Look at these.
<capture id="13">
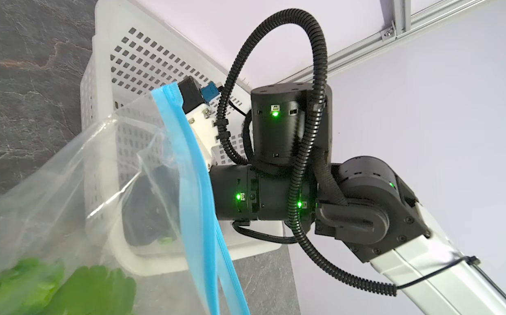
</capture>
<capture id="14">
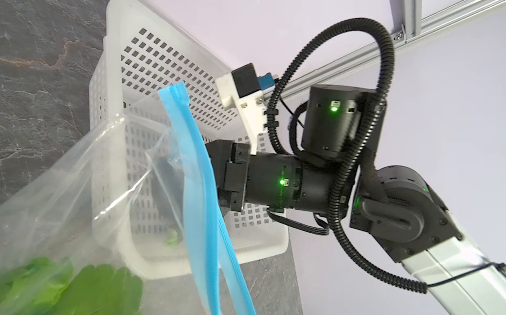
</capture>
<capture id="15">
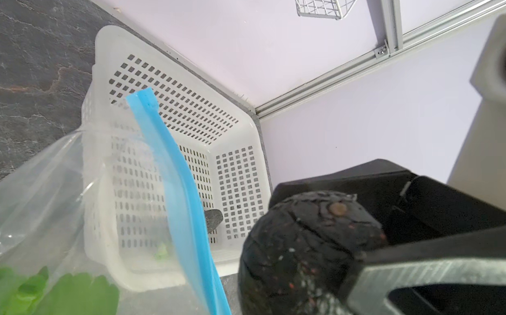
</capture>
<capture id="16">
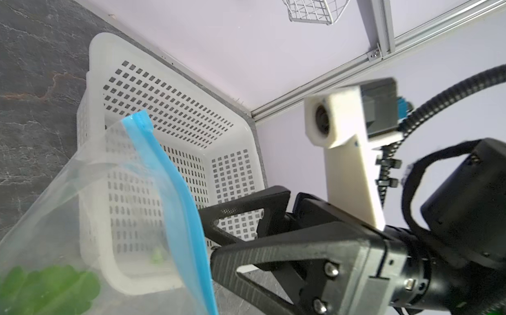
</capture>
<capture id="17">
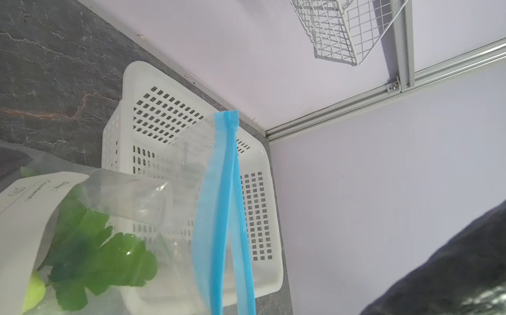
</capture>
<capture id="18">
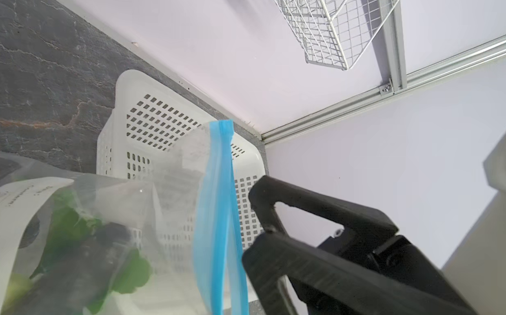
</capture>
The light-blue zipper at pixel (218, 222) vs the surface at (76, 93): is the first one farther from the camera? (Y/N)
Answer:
N.
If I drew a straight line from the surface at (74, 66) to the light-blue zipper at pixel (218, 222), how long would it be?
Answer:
About 38.1cm.
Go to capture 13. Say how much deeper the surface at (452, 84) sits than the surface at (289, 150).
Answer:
About 48.3cm.
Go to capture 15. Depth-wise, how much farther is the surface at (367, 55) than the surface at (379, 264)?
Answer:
About 72.6cm.
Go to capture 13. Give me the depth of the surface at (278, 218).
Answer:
About 27.4cm.
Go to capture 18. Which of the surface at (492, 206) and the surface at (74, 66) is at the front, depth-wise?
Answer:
The surface at (492, 206).
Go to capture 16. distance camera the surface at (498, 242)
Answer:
About 17.8cm.
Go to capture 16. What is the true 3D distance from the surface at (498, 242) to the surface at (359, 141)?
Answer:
About 9.7cm.
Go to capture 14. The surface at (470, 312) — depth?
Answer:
About 27.5cm.
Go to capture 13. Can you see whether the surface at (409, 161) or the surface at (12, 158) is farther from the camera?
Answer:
The surface at (409, 161).
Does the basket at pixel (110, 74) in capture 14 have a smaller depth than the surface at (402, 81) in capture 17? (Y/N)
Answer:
Y.
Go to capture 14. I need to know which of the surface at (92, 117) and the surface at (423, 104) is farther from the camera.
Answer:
The surface at (423, 104).
